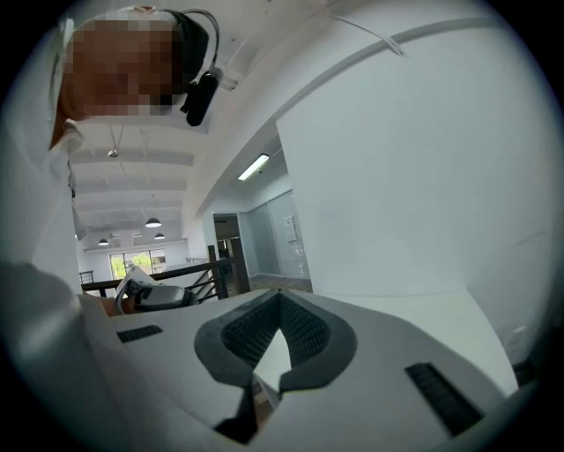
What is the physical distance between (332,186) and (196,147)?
3.99m

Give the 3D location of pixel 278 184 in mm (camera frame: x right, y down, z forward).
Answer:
(-41, -1187, 3862)

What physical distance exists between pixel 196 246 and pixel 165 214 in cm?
349.9

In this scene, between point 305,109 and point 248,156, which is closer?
point 305,109

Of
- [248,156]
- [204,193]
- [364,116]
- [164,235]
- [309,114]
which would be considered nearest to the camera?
[364,116]

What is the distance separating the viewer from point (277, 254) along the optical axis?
4307 mm

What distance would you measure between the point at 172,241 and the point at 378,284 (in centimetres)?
923.8

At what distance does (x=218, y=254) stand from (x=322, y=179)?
421.0cm

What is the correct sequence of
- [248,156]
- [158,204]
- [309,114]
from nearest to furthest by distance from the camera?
[309,114] → [248,156] → [158,204]

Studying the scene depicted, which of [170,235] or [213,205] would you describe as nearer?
[213,205]

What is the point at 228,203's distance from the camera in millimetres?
4636

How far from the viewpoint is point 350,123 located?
604 millimetres

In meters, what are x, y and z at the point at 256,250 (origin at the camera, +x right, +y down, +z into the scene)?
(-0.957, 1.038, 5.130)

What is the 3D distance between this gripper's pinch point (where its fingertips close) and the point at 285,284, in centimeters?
372.2

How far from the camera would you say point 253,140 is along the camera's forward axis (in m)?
1.24

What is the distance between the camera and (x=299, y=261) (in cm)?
369.9

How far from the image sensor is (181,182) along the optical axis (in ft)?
14.47

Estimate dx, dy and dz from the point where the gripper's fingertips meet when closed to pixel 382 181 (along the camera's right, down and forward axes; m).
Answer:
(0.507, -0.262, 0.437)

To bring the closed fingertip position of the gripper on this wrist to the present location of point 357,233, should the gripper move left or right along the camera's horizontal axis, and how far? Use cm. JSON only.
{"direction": "right", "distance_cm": 42.0}

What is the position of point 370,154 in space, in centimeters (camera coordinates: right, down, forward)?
(46.5, -35.5, 56.3)

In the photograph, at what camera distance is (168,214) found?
608.2 cm

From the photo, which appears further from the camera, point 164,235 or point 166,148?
point 164,235

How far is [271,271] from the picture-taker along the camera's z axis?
4.61m

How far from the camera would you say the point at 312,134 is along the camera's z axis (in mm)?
789

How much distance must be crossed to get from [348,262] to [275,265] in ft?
12.98

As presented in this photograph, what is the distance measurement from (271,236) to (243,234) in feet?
4.22

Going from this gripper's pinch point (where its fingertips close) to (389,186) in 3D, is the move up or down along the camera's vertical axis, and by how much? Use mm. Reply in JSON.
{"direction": "up", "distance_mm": 232}
